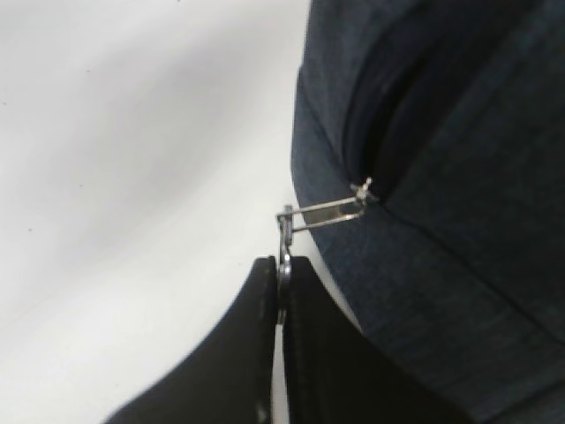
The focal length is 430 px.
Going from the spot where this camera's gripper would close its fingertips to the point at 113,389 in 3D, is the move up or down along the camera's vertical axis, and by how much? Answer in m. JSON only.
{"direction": "down", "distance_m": 0.058}

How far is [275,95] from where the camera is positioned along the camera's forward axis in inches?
10.78

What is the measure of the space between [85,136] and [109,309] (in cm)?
11.0

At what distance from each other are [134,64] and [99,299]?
6.27 inches

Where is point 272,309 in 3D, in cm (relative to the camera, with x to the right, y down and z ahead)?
(-0.3, 2.4, 9.1)

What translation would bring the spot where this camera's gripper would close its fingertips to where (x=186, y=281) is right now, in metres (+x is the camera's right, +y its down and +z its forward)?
(-0.046, 0.016, 0.091)

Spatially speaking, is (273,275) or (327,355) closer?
(327,355)

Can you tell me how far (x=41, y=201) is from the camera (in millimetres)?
237

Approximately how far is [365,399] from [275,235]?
0.539 ft

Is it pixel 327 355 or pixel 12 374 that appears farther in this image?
pixel 12 374

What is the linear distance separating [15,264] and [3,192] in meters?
0.05

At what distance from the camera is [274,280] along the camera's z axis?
0.334 feet

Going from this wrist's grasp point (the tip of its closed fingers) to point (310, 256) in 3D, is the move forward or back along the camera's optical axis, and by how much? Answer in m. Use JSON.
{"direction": "forward", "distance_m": 0.097}

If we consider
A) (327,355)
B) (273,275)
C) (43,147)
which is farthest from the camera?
(43,147)

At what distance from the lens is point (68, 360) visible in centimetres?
19.4

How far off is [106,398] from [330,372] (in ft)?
0.51

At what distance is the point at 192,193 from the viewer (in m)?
0.24

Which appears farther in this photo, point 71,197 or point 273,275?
point 71,197

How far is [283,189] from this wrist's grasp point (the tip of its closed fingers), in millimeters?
121

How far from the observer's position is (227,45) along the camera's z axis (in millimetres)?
298

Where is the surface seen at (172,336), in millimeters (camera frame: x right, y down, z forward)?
(-51, 64, 199)

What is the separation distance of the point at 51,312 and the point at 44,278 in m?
0.02

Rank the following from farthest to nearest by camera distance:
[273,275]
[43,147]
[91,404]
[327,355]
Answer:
[43,147]
[91,404]
[273,275]
[327,355]

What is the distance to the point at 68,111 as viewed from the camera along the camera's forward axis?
270mm

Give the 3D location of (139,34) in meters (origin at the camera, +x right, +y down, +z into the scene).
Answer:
(-0.102, -0.112, 0.305)

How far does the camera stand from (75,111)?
270 millimetres

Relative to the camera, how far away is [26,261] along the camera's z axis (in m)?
0.22
